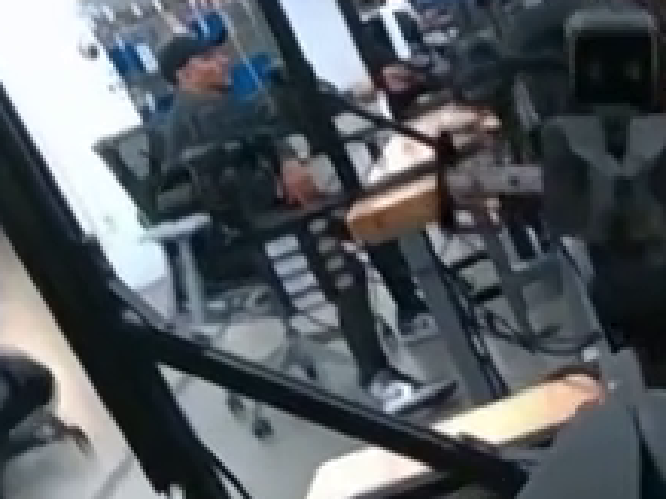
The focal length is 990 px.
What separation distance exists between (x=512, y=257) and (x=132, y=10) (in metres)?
2.421

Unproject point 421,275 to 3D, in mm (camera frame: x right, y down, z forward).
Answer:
(184, 51, 1986)

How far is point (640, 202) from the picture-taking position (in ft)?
1.490

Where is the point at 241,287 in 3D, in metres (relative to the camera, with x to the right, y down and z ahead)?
(-0.182, 0.082, 2.213)

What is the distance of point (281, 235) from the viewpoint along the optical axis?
2096 mm

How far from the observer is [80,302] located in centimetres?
70.8

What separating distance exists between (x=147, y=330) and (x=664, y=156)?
39.3cm

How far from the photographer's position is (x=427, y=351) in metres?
2.753

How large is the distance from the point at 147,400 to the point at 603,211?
384mm

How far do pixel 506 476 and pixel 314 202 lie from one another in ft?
4.815

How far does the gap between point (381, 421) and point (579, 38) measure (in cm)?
31.5

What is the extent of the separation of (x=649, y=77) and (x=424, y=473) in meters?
0.394

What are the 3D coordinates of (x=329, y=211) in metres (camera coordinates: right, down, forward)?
(0.005, -0.078, 2.063)

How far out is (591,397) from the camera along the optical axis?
779 mm

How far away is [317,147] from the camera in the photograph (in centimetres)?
219.8

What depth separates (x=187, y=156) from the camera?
7.217 feet

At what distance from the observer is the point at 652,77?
0.498m

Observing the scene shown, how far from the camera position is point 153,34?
471.9 centimetres
